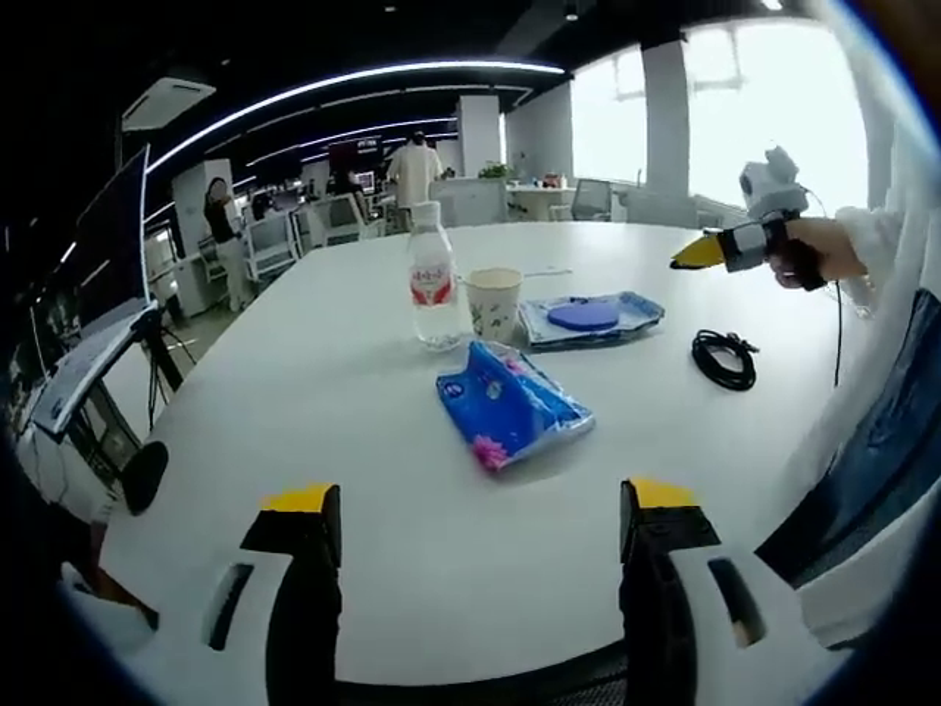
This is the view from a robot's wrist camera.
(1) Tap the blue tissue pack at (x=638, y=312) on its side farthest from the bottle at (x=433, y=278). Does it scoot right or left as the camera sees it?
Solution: left
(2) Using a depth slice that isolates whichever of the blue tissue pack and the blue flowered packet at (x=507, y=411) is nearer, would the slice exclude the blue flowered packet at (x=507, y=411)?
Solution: no
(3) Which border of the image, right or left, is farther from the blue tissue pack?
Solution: left
